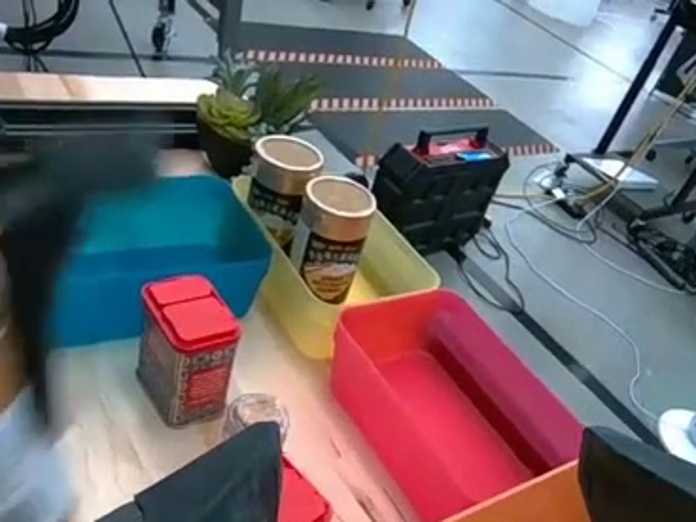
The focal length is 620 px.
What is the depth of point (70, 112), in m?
0.661
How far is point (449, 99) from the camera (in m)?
3.811
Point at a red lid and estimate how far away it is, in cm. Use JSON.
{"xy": [201, 324], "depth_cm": 38.9}
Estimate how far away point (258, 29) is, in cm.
392.1
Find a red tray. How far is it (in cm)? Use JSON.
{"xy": [469, 428], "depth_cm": 50.4}
